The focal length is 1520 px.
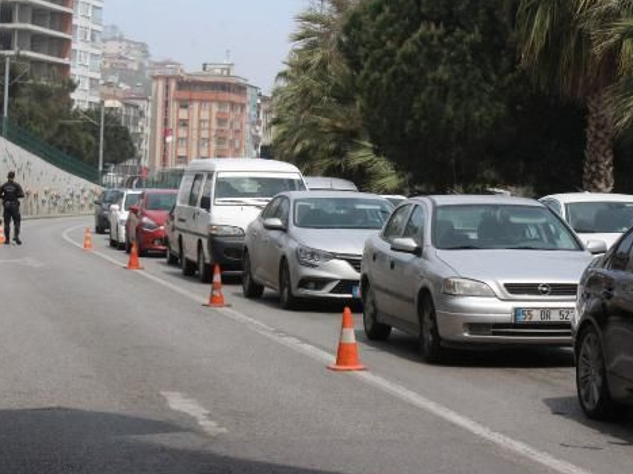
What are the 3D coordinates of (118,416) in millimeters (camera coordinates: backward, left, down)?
(-10281, 1337, 1214)

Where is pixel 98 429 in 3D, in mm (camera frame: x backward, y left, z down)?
(-9640, 1383, 1224)

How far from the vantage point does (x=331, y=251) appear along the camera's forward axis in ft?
62.6

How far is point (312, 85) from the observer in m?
54.3

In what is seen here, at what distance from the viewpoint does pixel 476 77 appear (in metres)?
36.1

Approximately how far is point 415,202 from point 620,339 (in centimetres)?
581

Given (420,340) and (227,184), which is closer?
(420,340)

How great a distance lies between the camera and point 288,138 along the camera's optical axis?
5619cm

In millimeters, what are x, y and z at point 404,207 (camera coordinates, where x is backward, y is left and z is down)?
(-15766, -913, -302)

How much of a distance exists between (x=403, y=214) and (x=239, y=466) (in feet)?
24.9

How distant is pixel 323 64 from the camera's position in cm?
5513

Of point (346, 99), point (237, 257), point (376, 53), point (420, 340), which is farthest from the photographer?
point (346, 99)

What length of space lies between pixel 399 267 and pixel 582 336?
13.8 feet

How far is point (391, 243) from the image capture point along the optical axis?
15.1 metres

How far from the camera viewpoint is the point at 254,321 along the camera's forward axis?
17953 mm

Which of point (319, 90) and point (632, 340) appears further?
point (319, 90)

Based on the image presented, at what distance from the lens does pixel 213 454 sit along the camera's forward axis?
880 cm

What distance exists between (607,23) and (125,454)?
19541 millimetres

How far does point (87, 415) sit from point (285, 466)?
7.74 ft

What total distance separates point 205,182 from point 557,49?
9211 mm

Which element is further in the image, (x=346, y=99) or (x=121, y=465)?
(x=346, y=99)

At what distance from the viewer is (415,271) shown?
14.1 m

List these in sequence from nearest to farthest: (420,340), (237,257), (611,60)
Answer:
(420,340)
(237,257)
(611,60)
